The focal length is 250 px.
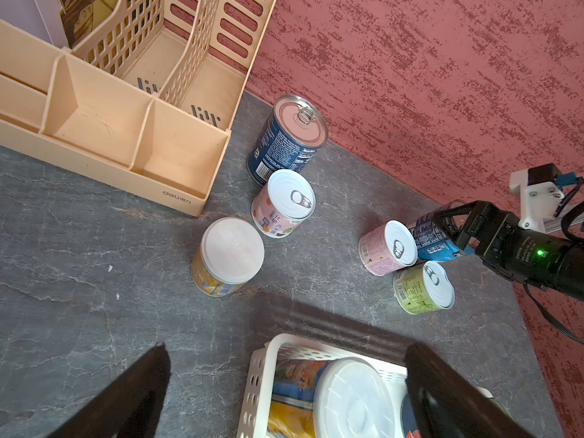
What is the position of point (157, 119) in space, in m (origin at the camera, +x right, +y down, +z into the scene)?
(-0.151, -0.105, 0.273)

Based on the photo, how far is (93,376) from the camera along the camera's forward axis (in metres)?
0.216

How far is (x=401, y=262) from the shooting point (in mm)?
398

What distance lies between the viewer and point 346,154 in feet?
1.822

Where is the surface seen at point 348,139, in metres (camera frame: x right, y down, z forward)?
(0.132, -0.175, 0.579)

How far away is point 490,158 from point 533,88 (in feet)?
0.517

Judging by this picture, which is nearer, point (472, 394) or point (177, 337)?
point (472, 394)

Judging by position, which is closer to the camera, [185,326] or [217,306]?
[185,326]

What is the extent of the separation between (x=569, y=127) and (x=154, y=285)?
2.521 ft

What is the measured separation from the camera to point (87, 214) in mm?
263

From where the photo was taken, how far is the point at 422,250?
43.0cm

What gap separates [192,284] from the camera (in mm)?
287

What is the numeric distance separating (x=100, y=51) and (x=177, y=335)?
1.044 ft

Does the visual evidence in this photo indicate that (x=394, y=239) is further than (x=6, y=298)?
Yes

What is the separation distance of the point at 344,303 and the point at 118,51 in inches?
18.05

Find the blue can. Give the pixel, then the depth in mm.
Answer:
(428, 242), 417 mm

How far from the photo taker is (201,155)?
30.9 centimetres

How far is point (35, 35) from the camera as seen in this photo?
23.0 cm
